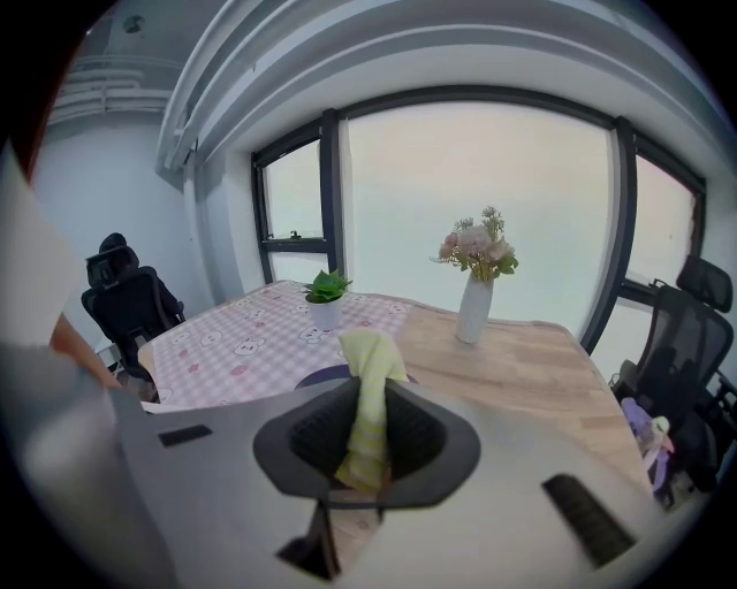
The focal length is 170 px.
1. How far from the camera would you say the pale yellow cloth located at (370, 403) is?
4 inches.
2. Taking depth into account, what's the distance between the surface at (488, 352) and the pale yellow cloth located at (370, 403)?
17 inches.
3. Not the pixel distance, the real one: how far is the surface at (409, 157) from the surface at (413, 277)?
28 inches.
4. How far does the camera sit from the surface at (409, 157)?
32 inches.
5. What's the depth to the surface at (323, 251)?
48 inches.
